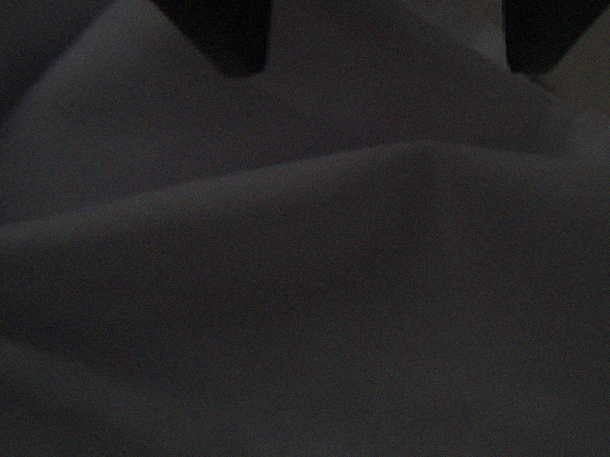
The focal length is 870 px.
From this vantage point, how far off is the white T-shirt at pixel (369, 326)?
The depth is 19.4 cm.
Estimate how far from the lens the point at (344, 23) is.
18.0 cm.
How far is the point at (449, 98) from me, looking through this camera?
18.2 cm.
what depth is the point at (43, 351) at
Estimated at 20.2 cm.
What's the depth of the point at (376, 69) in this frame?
Maybe 18.3 cm.
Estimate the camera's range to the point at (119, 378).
Its depth is about 20.1 cm.
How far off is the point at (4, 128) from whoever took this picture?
Roughly 20.2 cm.
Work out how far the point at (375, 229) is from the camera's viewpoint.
Maybe 18.7 cm.
